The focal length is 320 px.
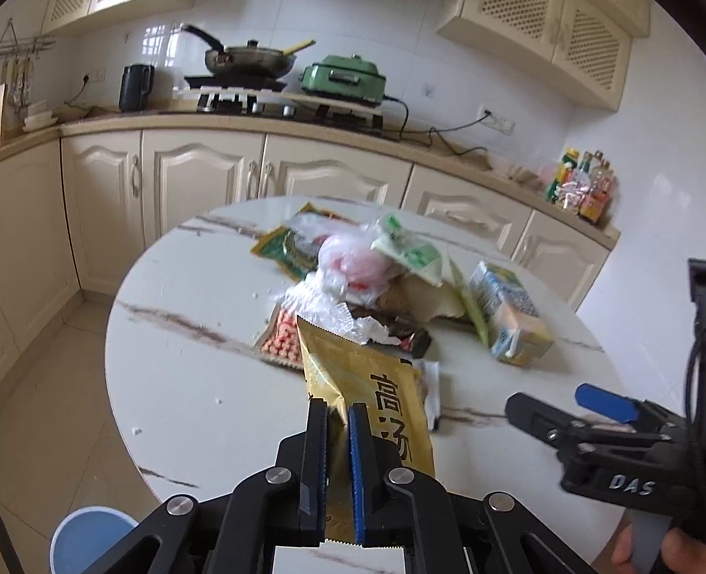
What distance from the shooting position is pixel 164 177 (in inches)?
38.14

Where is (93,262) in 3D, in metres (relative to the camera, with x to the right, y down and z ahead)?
(-1.141, -0.149, 1.142)

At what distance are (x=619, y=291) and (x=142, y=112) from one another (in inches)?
74.52

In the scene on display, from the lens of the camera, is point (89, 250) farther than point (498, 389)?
Yes

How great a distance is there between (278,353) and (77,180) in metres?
1.324

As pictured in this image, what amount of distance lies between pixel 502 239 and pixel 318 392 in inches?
43.63

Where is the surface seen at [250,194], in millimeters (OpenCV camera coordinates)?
(-325, -305, 1013)

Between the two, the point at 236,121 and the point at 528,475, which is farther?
the point at 236,121

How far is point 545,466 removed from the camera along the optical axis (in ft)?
0.732

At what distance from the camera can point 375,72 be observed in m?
0.938

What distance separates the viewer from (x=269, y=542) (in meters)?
0.054

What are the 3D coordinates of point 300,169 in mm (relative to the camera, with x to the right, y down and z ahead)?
(-155, -363, 969)

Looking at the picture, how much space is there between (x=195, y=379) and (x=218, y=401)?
2.7 centimetres

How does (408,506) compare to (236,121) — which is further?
(236,121)

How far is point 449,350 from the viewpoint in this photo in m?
0.324

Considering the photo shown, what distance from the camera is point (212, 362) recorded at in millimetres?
237

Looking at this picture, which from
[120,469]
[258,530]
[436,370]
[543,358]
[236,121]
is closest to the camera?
[258,530]

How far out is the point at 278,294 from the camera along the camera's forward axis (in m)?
0.329

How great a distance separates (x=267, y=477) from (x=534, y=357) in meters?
0.344

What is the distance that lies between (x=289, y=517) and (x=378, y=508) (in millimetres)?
21

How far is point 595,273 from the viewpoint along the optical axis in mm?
1084

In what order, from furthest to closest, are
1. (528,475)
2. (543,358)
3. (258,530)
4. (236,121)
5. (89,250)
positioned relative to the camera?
1. (89,250)
2. (236,121)
3. (543,358)
4. (528,475)
5. (258,530)

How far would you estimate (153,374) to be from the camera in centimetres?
21.0
